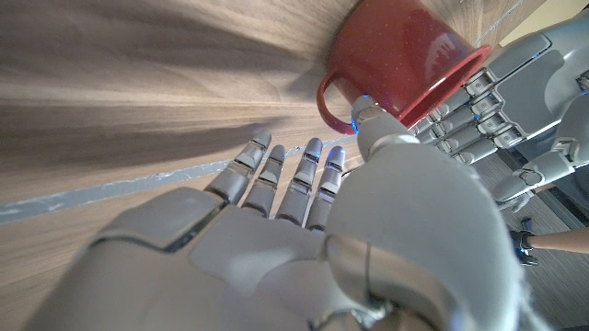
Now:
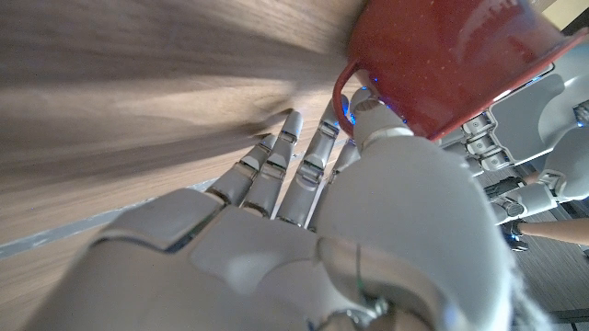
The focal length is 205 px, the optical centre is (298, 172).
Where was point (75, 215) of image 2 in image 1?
[91, 179]
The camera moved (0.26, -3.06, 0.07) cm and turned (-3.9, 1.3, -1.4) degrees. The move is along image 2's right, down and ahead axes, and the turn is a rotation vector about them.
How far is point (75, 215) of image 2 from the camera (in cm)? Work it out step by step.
Same point in image 1: (91, 179)
Lens distortion: small
With the camera's turn undone = (91, 179) rotated by (3.9, -1.3, 1.4) degrees = (81, 160)
Disparity in y = 160 - 215 = -55 px
Pixels from centre = 160 - 172 = -12 px
Depth = (focal length · move down - pixels from centre · move ahead) / disparity = (205 · (-3.06) - (-12) · 0.07) / (-55) = (-627.3 - (-0.84)) / (-55) = -626.46 / (-55) = 11.4 cm
